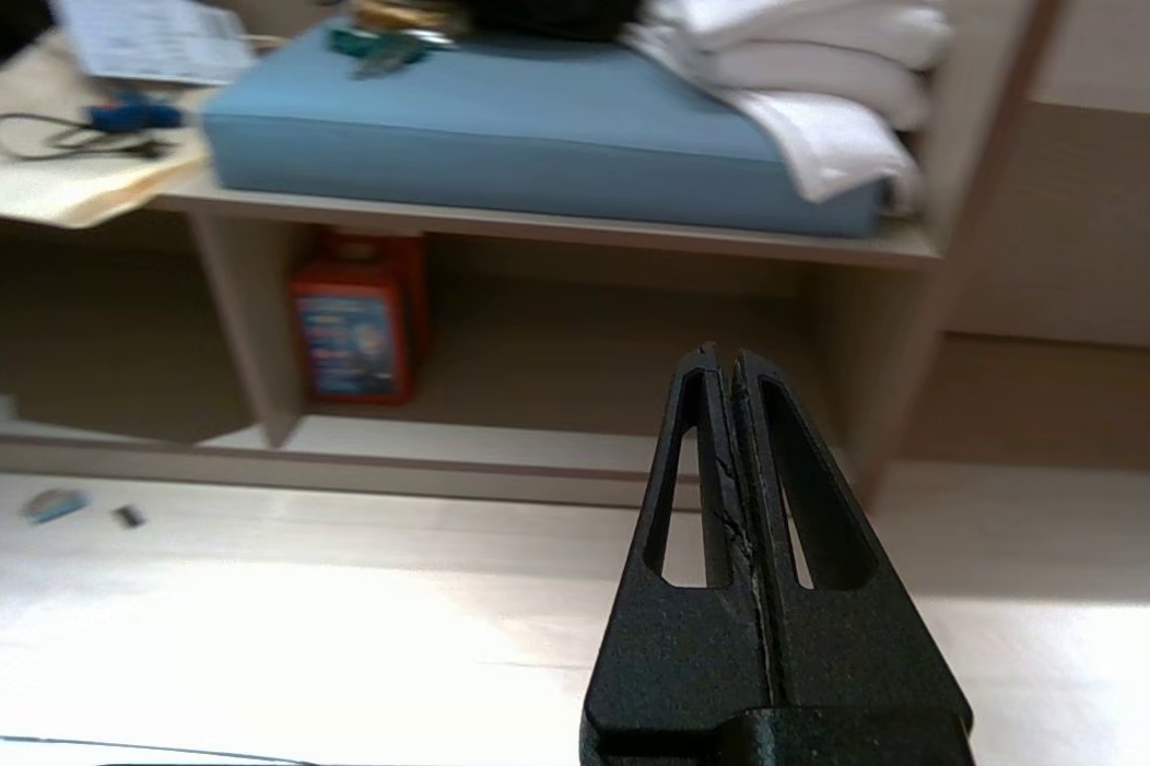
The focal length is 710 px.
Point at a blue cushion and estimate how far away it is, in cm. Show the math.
Location: (526, 124)
Edge pixels: (212, 100), (772, 143)
Span in the image = √((772 - 212)² + (143 - 100)²) = 562 px
Actual span ≈ 56.7 cm
Distance = focal length · actual span / span in the image = 710 · 56.7 / 562 = 71.6 cm
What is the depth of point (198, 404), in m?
0.972
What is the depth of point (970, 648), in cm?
87.8
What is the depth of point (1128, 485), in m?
1.139
